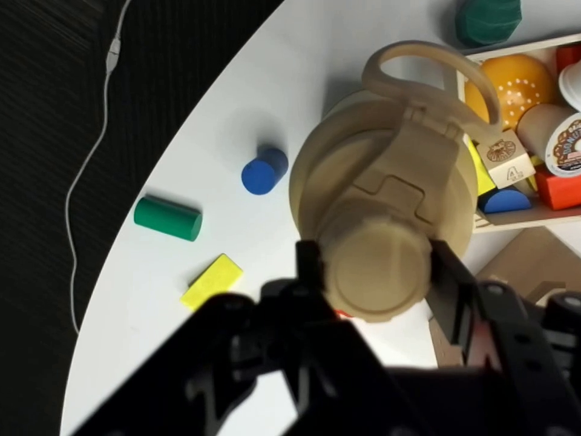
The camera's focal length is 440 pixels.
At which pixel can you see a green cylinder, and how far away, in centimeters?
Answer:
(167, 218), 43cm
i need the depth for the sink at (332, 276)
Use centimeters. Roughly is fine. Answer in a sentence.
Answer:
No sink in view, so I can't say.
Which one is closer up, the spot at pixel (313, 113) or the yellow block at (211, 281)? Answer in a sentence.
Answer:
Of the spot at pixel (313, 113) and the yellow block at (211, 281), the camera is closer to the spot at pixel (313, 113).
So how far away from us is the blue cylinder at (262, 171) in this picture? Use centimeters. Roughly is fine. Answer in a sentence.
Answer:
In camera coordinates, the blue cylinder at (262, 171) has a depth of 36cm.
